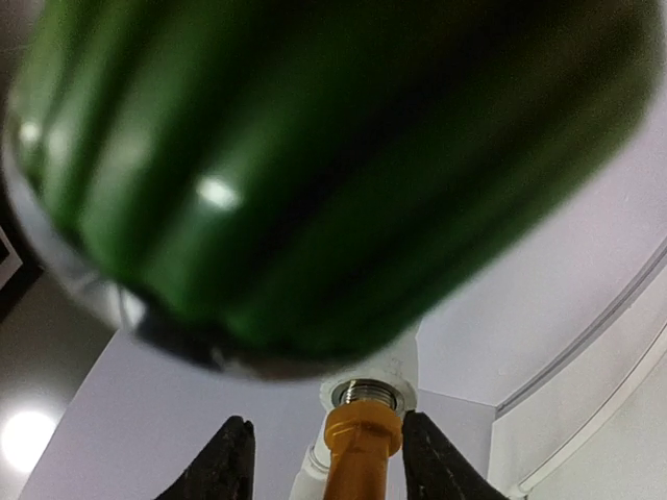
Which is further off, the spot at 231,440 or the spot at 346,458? The more distant is the spot at 346,458.
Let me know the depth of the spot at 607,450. Estimated at 13.0 inches.
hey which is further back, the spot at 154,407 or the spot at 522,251 the spot at 154,407
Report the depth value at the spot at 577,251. I'd say 17.2 inches.
